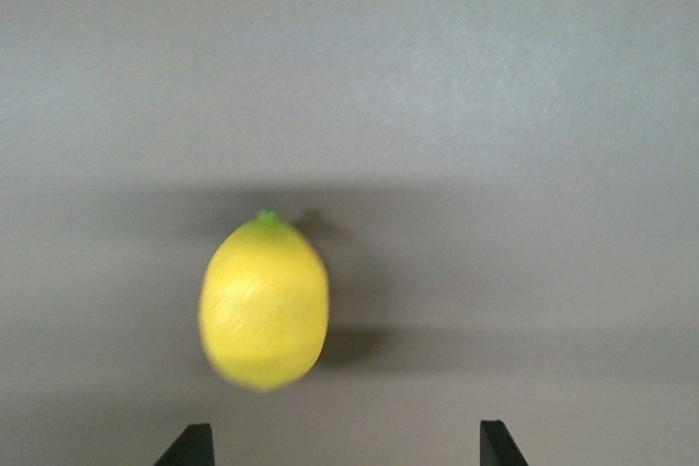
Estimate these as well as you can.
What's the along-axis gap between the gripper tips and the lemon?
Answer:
The axial distance from the jaws to the lemon is 34 millimeters.
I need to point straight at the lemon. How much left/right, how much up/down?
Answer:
The planar move that aligns the end effector with the lemon is 37 millimeters to the left and 42 millimeters up.
